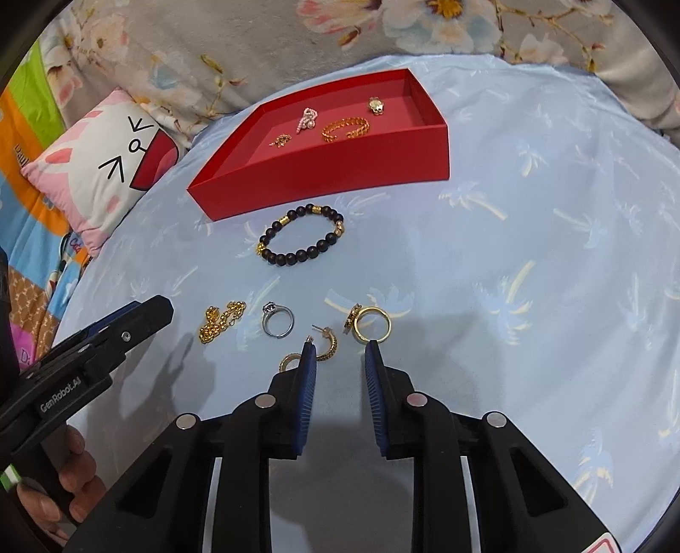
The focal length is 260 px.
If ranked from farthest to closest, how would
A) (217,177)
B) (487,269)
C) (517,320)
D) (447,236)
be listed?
(217,177) > (447,236) > (487,269) > (517,320)

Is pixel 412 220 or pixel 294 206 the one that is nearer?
pixel 412 220

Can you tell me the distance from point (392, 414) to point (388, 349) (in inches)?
2.46

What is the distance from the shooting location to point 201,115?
1.598ft

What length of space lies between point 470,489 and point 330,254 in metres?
0.163

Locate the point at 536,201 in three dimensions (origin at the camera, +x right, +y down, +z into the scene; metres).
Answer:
(0.149, -0.065, 0.153)

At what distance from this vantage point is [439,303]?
13.7cm

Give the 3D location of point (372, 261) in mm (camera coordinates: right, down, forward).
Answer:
(20, -15, 165)

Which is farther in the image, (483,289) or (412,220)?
(412,220)

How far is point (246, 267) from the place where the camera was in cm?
19.7

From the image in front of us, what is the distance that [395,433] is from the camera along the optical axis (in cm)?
6.3

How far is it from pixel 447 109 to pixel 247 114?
1.266 ft

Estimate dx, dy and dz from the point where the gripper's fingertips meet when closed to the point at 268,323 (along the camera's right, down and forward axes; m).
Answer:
(-0.047, -0.013, 0.032)

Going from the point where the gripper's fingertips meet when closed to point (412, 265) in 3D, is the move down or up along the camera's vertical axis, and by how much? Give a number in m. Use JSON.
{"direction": "up", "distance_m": 0.049}

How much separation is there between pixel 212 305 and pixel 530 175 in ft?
0.932

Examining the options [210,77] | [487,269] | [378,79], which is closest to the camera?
[487,269]

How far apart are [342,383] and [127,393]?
0.651 ft

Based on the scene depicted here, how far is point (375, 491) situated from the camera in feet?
0.303

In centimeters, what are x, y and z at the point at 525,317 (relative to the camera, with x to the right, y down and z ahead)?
(9.8, 1.7, 11.6)

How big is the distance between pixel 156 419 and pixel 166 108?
2.388ft

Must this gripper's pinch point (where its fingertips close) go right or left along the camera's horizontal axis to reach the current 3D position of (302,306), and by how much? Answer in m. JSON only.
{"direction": "left", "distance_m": 0.025}

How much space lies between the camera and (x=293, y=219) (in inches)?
8.32

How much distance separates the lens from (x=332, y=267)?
0.564 ft

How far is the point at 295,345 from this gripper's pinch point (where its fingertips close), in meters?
0.033

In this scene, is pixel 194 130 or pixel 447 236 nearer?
pixel 447 236

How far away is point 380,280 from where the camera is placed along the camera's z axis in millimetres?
156

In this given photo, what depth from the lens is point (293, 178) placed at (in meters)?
0.204
